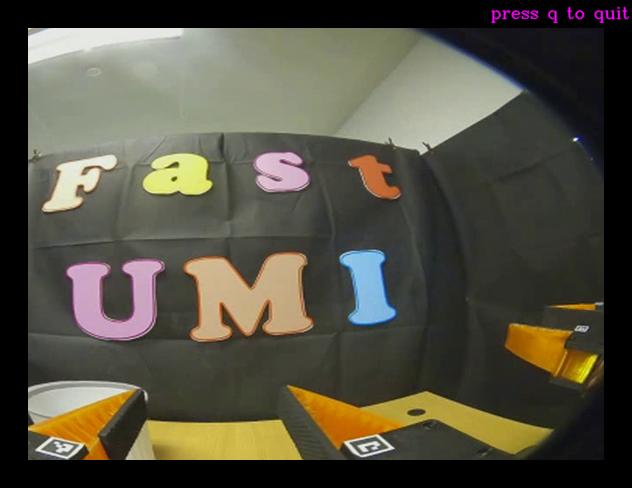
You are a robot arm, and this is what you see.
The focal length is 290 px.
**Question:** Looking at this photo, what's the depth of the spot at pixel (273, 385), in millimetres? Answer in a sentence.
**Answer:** The photo places the spot at pixel (273, 385) at a depth of 668 mm.

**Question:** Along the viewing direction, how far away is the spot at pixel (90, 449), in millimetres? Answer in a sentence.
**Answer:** Along the camera's viewing axis, the spot at pixel (90, 449) is 42 mm out.

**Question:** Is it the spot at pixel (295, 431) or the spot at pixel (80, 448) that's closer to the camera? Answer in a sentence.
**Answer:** Checking the spot at pixel (295, 431) against the spot at pixel (80, 448), the one with less depth is the spot at pixel (80, 448).

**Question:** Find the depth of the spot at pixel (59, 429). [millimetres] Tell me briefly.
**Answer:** The spot at pixel (59, 429) sits 45 mm from the camera.

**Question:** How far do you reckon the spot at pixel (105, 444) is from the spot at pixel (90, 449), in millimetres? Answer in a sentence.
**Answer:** The direct distance between the spot at pixel (105, 444) and the spot at pixel (90, 449) works out to 12 mm.

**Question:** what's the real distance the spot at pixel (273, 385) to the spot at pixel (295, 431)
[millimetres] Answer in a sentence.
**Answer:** The spot at pixel (273, 385) and the spot at pixel (295, 431) sit about 656 mm from each other.

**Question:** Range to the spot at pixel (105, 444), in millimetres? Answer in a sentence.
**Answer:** Along the camera's viewing axis, the spot at pixel (105, 444) is 51 mm out.

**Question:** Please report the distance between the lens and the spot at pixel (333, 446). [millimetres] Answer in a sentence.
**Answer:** The distance between the lens and the spot at pixel (333, 446) is 73 mm.

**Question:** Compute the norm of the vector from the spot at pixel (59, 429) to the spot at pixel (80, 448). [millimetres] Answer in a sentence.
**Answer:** The distance separating the spot at pixel (59, 429) and the spot at pixel (80, 448) is roughly 27 mm.

